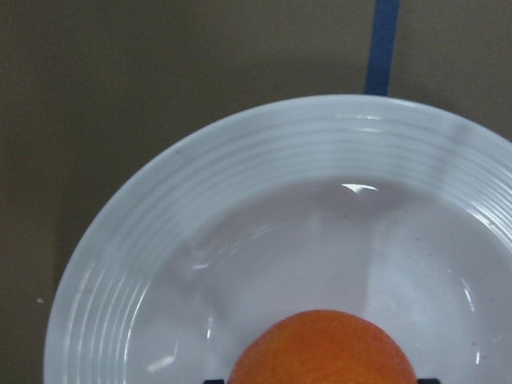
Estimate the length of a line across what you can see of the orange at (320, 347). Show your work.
True size ≈ 5.2 cm
Edges: (248, 347), (398, 347)
Apparent size = 398 − 248 = 150 px
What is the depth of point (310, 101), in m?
0.142
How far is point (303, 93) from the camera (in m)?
0.177
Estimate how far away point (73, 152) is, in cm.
17.9
